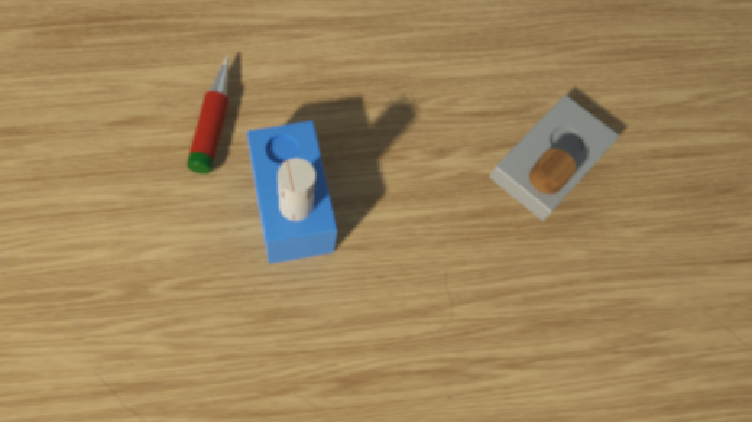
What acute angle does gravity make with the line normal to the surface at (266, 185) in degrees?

0

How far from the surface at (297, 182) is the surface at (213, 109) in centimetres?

12.0

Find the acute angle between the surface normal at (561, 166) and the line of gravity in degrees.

0

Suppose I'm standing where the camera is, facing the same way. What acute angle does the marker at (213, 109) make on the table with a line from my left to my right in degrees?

83

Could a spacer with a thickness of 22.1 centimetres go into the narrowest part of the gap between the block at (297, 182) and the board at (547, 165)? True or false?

false

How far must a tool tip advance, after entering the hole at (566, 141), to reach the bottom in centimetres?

0.4

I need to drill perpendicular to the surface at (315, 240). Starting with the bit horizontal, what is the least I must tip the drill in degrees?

1

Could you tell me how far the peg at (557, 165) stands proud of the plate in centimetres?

1.9

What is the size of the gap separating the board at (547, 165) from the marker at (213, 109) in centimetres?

18.2

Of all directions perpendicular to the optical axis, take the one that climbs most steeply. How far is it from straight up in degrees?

66

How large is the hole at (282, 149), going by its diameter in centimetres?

2.1

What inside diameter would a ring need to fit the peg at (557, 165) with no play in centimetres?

2.3

